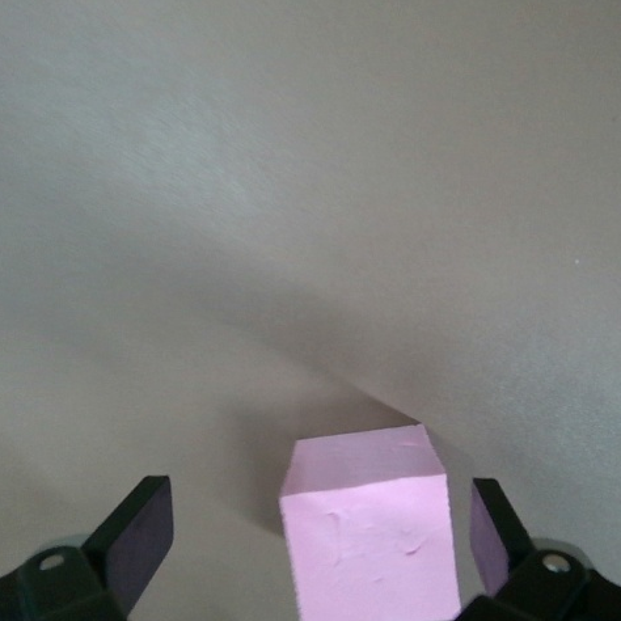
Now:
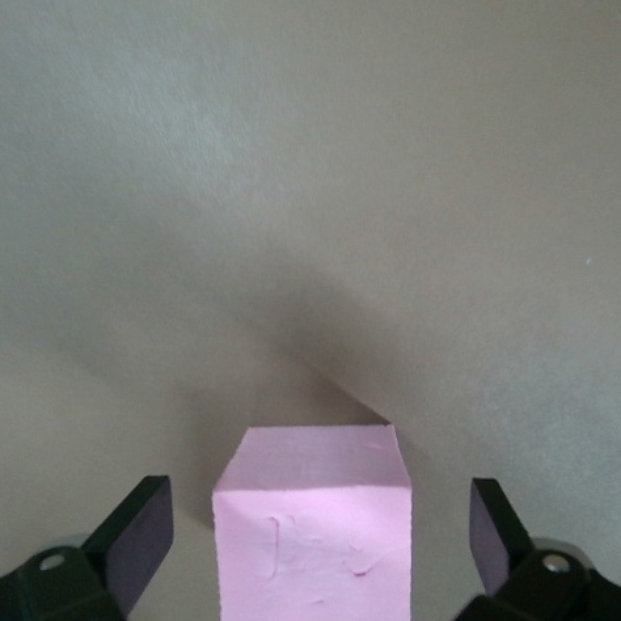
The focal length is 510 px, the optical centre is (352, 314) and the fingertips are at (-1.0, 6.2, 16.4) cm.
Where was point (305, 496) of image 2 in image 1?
[356, 492]
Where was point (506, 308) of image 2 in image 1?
[509, 310]
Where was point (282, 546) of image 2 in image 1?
[342, 536]
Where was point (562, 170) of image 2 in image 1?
[544, 185]
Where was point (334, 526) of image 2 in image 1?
[385, 514]
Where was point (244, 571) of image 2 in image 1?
[314, 561]
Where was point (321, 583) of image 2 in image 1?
[379, 564]
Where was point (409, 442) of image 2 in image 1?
[438, 437]
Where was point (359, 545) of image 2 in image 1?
[407, 528]
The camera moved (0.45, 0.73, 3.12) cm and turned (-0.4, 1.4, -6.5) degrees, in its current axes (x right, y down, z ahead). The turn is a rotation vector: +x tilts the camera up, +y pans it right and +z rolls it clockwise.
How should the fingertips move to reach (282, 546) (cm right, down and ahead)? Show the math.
Same point in image 1: (342, 536)
Lens distortion: small
Without the rotation = (342, 536) rotated by (0.4, -1.4, 6.5) degrees = (305, 529)
Shift in x = 305 - 282 = 23 px
Pixels from centre = 305 - 352 = -47 px
Depth = (focal length * move right - pixels from centre * move ahead) / shift = (510 * 0.45 - (-47) * 3.12) / 23 = (229.5 - (-146.64)) / 23 = 376.14 / 23 = 16.4 cm
Right of the camera = (x - centre x) * depth / focal length = (282 - 352) * 16.4 / 510 = -2.3 cm
Down from the camera = (y - centre y) * depth / focal length = (546 - 314) * 16.4 / 510 = 7.5 cm
From the fingertips = (right, down, depth) - fingertips = (-2.3, 7.5, 16.4) - (-1.0, 6.2, 16.4) = (-1.3, 1.3, 0.0) cm
Would closing now pinch that exact spot? maybe
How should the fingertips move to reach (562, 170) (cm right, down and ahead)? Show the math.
Same point in image 1: (544, 185)
Lens distortion: small
Without the rotation = (544, 185) rotated by (0.4, -1.4, 6.5) degrees = (544, 204)
Shift in y = 204 - 170 = 34 px
Pixels from centre = 204 - 314 = -110 px
Depth = (focal length * move down - pixels from centre * move ahead) / shift = (510 * 0.73 - (-110) * 3.12) / 34 = (372.3 - (-343.2)) / 34 = 715.5 / 34 = 21.0 cm
Right of the camera = (x - centre x) * depth / focal length = (562 - 352) * 21.0 / 510 = 8.6 cm
Down from the camera = (y - centre y) * depth / focal length = (170 - 314) * 21.0 / 510 = -5.9 cm
From the fingertips = (right, down, depth) - fingertips = (8.6, -5.9, 21.0) - (-1.0, 6.2, 16.4) = (9.6, -12.1, 4.6) cm
Would closing now pinch that exact spot? no
